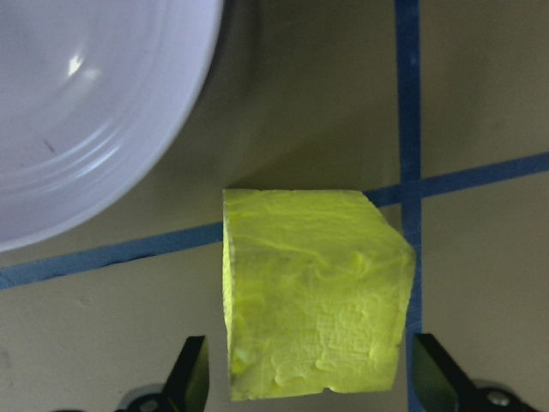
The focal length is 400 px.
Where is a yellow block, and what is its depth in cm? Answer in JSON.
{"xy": [313, 296], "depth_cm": 12.8}
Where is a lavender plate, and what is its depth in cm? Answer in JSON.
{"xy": [95, 112], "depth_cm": 14.6}
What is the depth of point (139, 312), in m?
0.190
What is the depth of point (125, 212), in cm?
16.9
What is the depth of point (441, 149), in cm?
17.9
